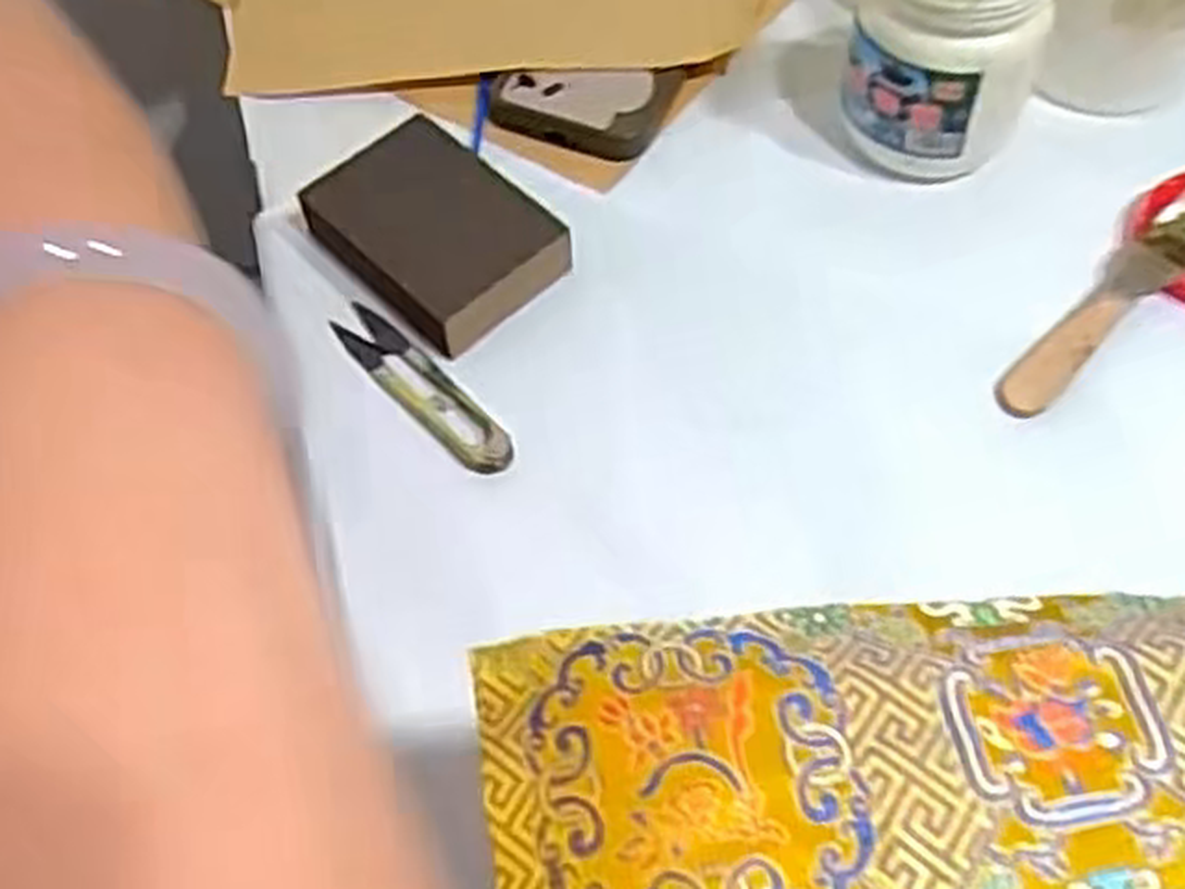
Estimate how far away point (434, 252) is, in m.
0.49
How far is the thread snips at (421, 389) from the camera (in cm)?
47.6
